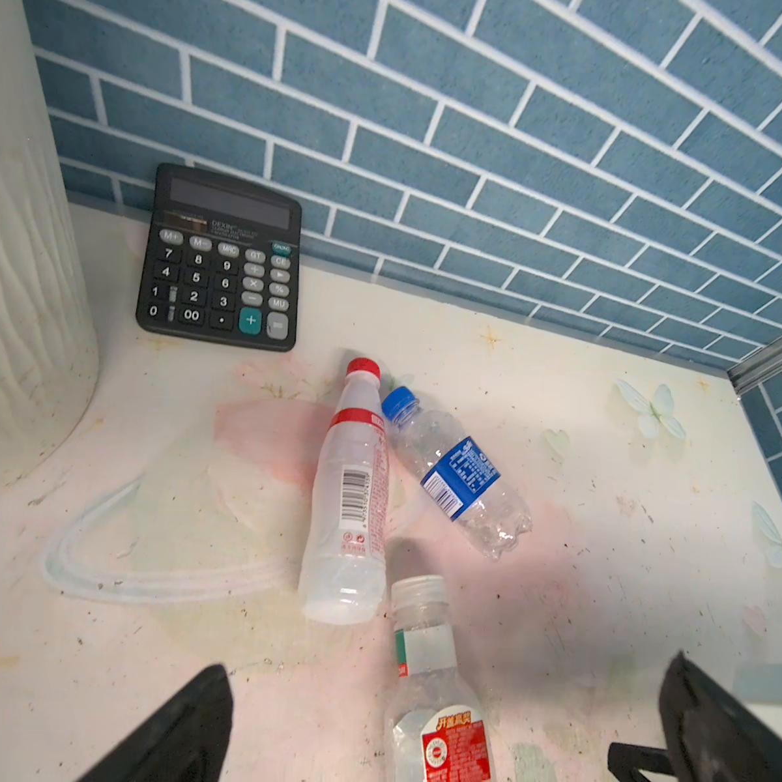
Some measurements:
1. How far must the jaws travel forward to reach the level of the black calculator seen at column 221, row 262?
That'd be 34.1 cm.
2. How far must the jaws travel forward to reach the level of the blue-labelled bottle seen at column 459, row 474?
That'd be 23.7 cm.
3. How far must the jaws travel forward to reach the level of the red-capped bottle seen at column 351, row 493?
That'd be 19.3 cm.
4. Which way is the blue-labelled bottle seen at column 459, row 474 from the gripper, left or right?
Right, I think.
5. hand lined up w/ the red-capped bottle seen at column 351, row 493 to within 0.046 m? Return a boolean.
False
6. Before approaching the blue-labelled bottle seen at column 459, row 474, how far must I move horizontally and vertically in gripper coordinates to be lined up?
Shift 1.6 cm to the right and 10.2 cm down.
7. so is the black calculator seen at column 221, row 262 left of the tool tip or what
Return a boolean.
True
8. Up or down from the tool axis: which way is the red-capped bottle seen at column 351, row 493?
In the gripper's own frame, the vertical direction toward the red-capped bottle seen at column 351, row 493 is down.
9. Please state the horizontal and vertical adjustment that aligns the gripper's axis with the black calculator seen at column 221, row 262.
To line the gripper up with the black calculator seen at column 221, row 262 in its own frame, it should move 18.9 cm to the left and 3.7 cm up.
